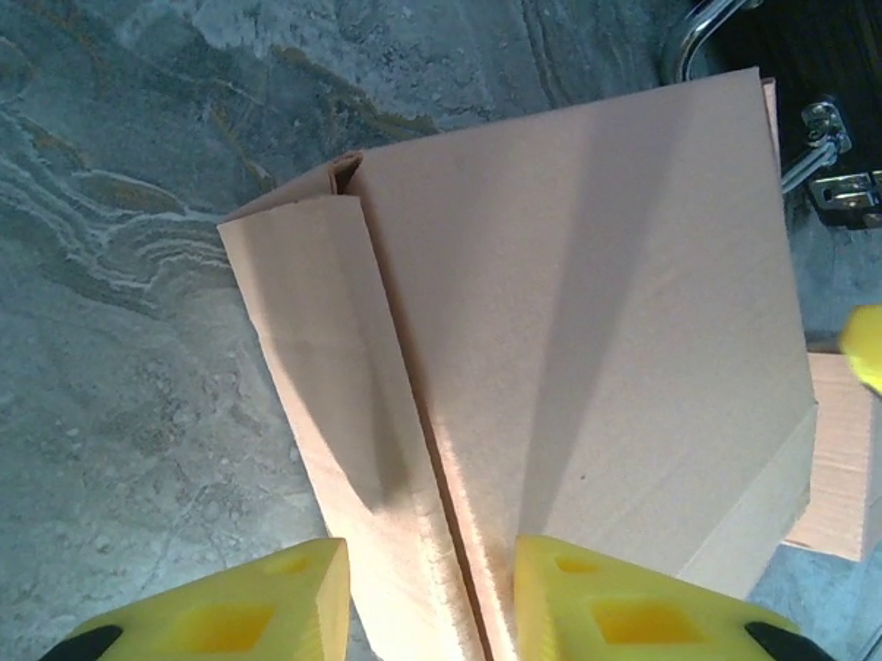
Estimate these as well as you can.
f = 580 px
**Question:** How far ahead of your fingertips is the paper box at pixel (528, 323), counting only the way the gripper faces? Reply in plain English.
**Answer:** Around 0.021 m forward.

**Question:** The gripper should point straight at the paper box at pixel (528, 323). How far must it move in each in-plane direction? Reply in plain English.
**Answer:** You'd go 0.017 m to the right and 0.034 m up.

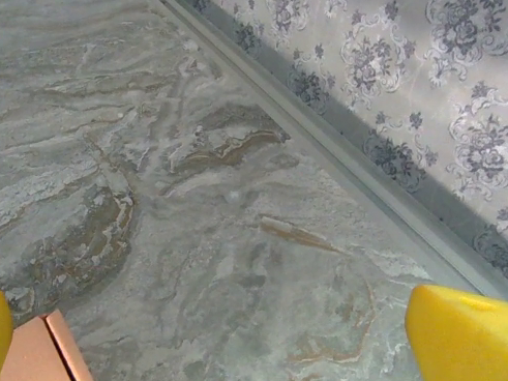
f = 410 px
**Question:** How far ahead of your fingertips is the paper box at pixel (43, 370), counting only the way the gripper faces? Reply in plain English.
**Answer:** Around 0.029 m forward.

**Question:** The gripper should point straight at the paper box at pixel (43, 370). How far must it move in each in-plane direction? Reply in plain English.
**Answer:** You'd go 0.060 m to the left and 0.061 m down.

